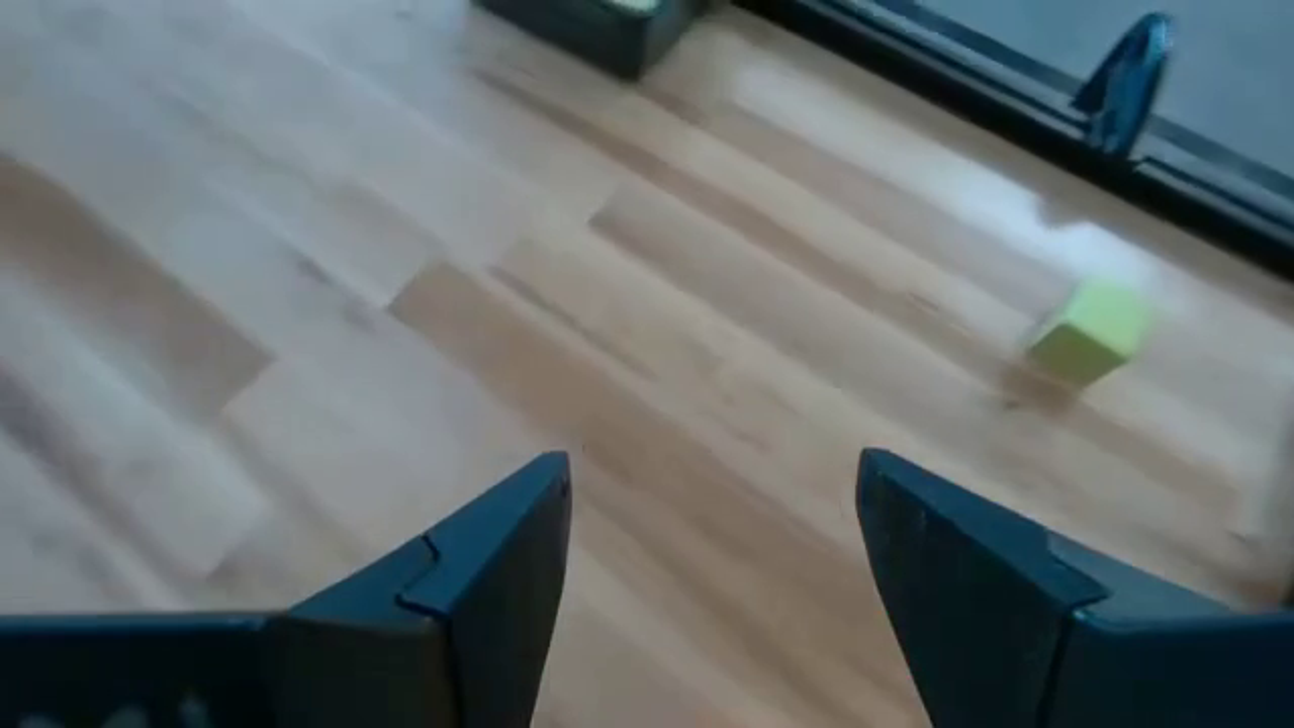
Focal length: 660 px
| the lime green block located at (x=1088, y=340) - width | 0.032 m. |
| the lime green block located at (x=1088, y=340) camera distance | 0.275 m. |
